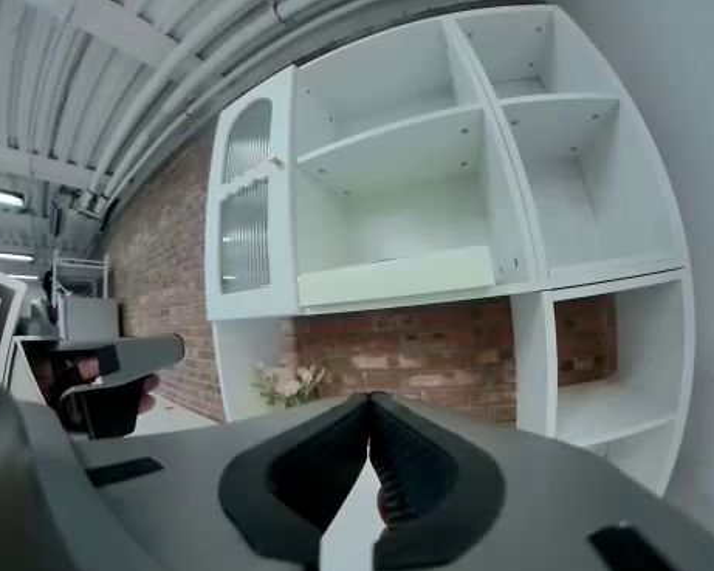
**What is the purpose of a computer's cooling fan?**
A cooling fan moves air through the computer to carry heat away from its components.

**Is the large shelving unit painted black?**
No, it is white.

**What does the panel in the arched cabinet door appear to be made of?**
Ribbed glass.

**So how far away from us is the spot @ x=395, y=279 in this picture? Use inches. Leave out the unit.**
13.5

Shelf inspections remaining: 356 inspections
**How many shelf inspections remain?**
There are 356 inspections remaining.

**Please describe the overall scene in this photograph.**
A gripper with dark fingertips points towards a white cabinet and shelving unit set against a brick wall. The visible shelves are largely empty, and pale flowers stand beneath the cabinet. Pipes run along the ceiling on the left, and a second gripper-like device is held by a hand below them.

